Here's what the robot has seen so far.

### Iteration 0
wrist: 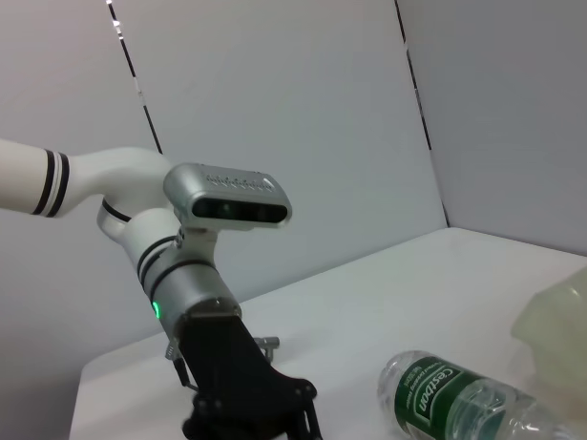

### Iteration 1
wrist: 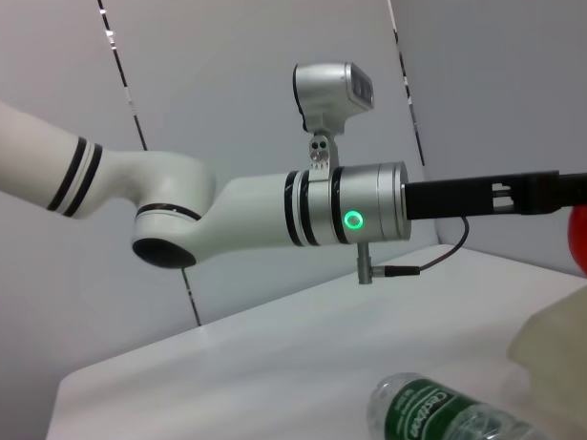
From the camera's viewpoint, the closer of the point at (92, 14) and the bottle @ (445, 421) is the bottle @ (445, 421).
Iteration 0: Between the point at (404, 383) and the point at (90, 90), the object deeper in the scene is the point at (90, 90).
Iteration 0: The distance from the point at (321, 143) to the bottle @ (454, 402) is 22 inches.

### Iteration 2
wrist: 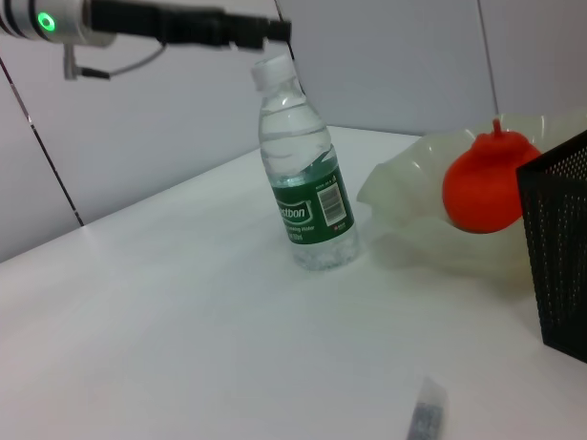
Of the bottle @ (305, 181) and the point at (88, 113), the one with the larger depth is the point at (88, 113).
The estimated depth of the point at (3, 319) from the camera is 24 inches.
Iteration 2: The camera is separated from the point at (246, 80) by 36 inches.
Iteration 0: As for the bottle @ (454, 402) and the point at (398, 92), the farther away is the point at (398, 92).

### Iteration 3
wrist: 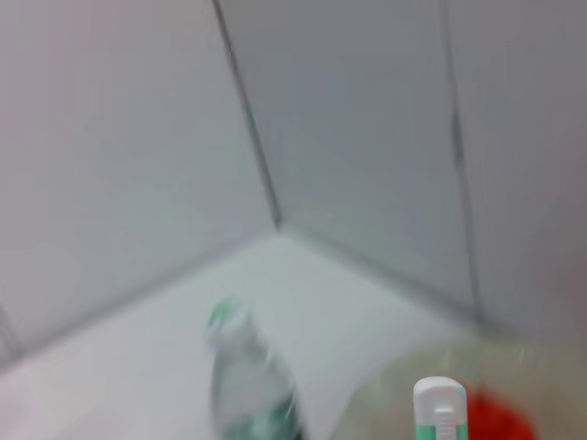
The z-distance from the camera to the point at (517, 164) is 18 inches.
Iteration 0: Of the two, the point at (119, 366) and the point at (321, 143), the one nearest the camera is the point at (119, 366).
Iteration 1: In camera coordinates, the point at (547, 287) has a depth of 26 inches.
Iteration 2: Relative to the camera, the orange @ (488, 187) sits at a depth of 18 inches.
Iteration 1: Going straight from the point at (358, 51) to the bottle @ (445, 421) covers 25 inches.
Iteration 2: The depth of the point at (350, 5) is 29 inches.
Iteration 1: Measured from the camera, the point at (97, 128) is 30 inches away.
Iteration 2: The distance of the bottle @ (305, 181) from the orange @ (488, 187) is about 6 inches.
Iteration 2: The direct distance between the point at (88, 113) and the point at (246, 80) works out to 10 inches.
